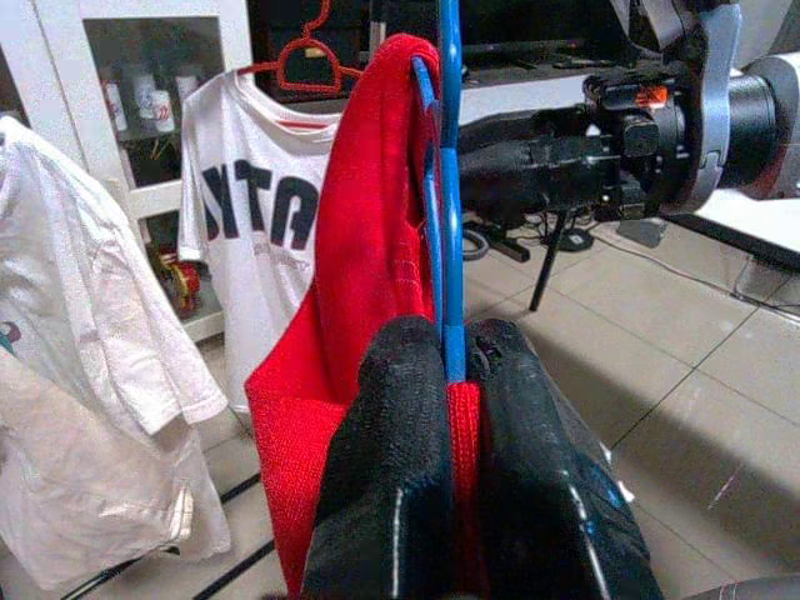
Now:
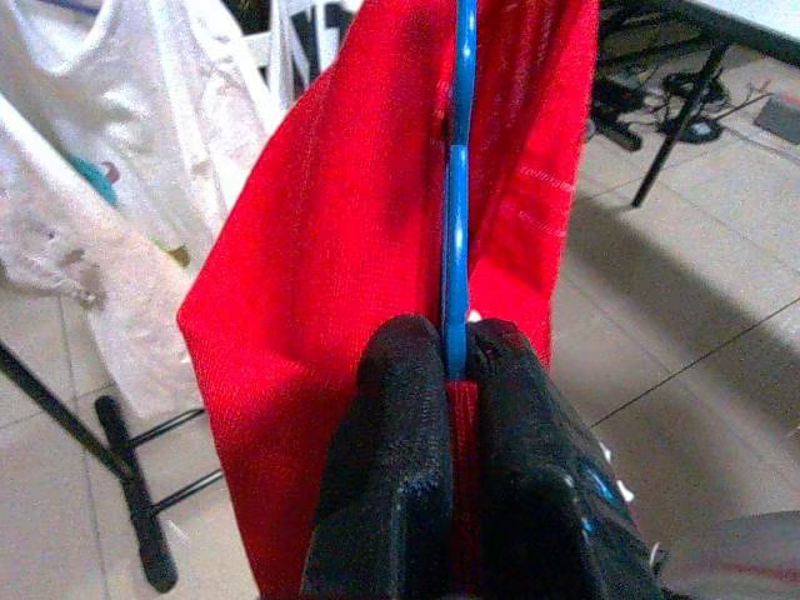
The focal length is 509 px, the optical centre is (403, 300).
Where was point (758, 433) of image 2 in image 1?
[675, 510]
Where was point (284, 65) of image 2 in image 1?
[198, 212]
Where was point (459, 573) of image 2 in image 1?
on the gripper
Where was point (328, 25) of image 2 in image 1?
[238, 178]
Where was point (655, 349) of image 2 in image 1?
hidden
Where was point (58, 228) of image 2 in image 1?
out of view
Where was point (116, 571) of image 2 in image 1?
out of view
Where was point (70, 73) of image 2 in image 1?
out of view
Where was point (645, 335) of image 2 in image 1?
hidden
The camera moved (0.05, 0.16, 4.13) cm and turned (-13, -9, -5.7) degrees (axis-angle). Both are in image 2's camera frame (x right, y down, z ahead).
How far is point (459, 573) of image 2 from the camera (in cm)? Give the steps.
Same point in image 1: it moves with the camera, so can't triangulate
Depth by eye ≈ 6.7 cm
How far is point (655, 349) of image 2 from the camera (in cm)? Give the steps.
Same point in image 1: hidden, so can't triangulate
Depth by eye ≈ 116.0 cm
